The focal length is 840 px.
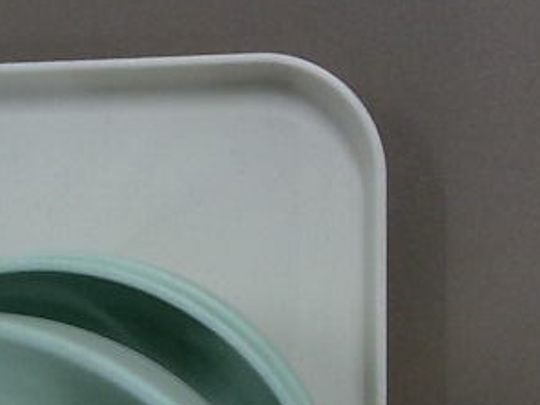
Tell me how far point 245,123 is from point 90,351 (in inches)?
3.20

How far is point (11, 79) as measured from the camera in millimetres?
252

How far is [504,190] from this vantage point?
238 mm

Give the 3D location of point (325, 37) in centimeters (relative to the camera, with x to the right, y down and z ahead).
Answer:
(1.6, -4.7, 24.2)

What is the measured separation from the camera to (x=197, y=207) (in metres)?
0.25

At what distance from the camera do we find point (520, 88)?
0.772ft

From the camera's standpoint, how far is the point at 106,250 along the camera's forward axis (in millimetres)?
254

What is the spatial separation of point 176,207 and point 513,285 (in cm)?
9.9

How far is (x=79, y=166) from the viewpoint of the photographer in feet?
0.83

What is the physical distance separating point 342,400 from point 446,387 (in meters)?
0.03

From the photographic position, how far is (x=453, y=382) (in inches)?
9.58

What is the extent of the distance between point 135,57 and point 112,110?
0.02m

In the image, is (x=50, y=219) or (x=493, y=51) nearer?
(x=493, y=51)

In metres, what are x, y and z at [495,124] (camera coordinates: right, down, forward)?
(0.063, -0.022, 0.237)

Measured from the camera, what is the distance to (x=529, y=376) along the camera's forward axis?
9.46 inches

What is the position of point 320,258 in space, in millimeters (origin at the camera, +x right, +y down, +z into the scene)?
(14, 16, 244)

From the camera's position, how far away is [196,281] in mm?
250

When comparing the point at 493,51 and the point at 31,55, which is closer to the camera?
the point at 493,51

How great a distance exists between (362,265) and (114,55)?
96 mm

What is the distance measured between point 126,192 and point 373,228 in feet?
0.24
